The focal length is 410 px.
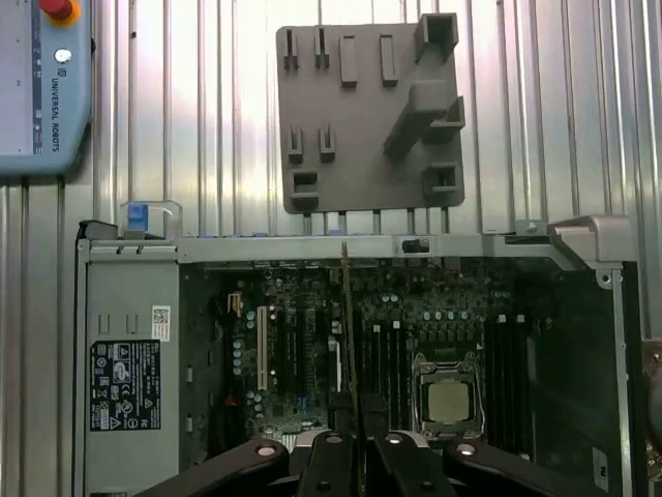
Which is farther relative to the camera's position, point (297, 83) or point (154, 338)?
point (297, 83)

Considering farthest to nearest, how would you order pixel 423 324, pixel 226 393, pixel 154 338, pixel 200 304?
1. pixel 423 324
2. pixel 226 393
3. pixel 200 304
4. pixel 154 338

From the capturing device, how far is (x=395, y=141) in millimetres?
423

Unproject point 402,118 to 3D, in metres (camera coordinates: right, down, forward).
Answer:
(0.066, -0.121, 0.365)

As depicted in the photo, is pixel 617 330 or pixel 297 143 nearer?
pixel 617 330

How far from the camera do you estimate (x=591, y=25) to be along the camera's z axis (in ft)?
1.61

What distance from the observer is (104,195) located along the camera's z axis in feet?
1.51

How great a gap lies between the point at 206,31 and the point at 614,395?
542mm

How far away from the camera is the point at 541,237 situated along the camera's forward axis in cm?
32.0

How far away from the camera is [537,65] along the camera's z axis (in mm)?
487

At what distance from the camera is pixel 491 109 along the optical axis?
0.48m

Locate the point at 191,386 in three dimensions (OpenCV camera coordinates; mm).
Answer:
(-110, 106, 327)

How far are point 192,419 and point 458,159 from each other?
379 millimetres

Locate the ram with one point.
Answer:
[347,312]

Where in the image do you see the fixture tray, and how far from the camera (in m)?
[362,115], 0.467 m

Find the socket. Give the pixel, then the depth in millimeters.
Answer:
(447,398), 436 millimeters

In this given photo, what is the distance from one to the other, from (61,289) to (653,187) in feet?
2.28

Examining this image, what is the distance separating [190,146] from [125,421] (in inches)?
11.84

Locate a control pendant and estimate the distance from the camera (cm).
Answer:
(41, 93), 43.1 cm

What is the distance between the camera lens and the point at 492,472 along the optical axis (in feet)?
0.33

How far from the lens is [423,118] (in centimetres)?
34.6
